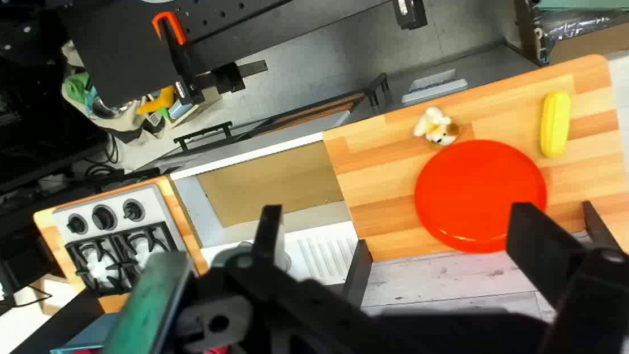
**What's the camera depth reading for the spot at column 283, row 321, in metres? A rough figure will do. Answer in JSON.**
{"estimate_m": 0.09}

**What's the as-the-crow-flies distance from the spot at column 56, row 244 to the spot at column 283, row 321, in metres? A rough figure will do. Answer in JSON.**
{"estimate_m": 1.14}

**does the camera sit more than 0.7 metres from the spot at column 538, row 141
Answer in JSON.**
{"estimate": false}

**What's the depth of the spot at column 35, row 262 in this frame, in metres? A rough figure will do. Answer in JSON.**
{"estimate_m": 1.61}

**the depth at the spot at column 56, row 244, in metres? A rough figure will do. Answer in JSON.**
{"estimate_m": 1.04}

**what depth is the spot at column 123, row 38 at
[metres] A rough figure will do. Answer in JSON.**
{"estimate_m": 0.58}

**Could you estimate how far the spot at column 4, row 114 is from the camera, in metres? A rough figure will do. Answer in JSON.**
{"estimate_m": 1.56}

